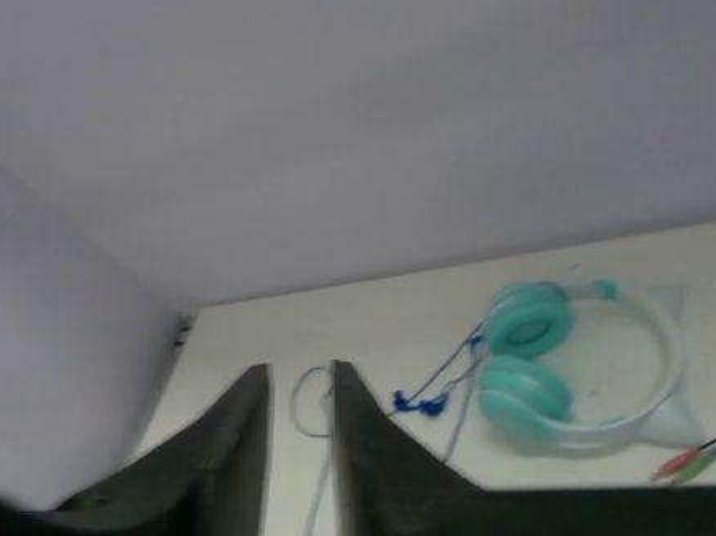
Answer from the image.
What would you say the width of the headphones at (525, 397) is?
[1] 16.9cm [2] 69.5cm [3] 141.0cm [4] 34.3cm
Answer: [1] 16.9cm
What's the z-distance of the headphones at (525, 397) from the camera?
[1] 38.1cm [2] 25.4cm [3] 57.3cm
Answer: [3] 57.3cm
